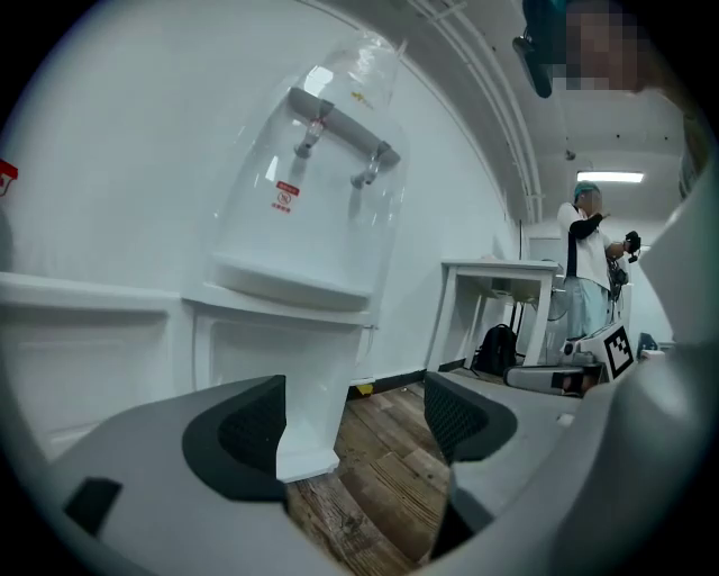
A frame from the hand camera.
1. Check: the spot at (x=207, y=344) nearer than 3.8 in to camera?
No
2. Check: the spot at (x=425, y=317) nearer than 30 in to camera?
No
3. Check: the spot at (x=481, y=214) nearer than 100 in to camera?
Yes
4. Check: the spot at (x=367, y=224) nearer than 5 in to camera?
No
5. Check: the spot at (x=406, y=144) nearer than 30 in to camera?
Yes
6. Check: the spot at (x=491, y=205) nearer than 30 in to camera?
No
